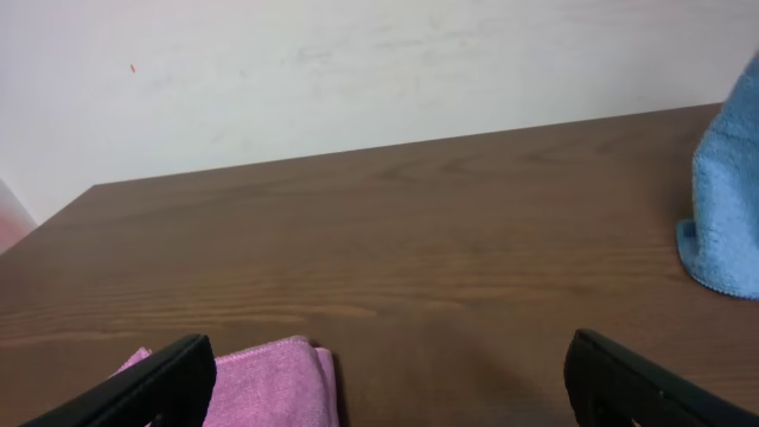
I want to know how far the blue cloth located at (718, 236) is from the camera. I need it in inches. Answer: ~11.5 inches
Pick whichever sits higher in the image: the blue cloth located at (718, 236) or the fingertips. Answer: the blue cloth located at (718, 236)
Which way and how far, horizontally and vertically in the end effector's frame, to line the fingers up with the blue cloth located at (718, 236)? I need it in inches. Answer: right 10.1 inches, down 2.8 inches
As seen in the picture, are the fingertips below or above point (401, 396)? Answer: above
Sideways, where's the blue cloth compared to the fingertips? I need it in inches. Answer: right 10.1 inches
